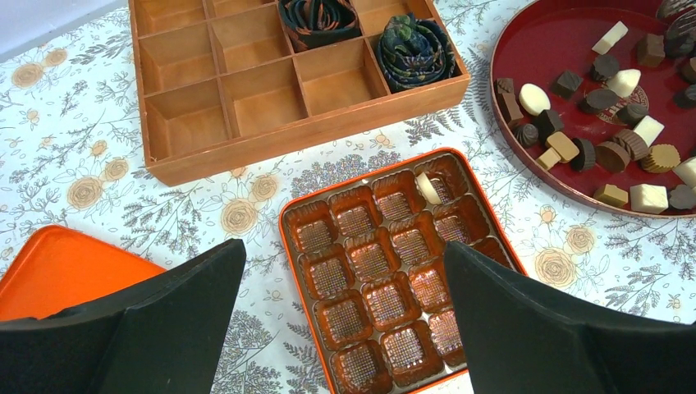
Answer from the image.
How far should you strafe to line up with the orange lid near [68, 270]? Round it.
About 29 cm to the left.
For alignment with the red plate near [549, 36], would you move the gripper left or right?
From what I can see, right.
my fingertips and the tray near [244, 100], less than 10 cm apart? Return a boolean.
False
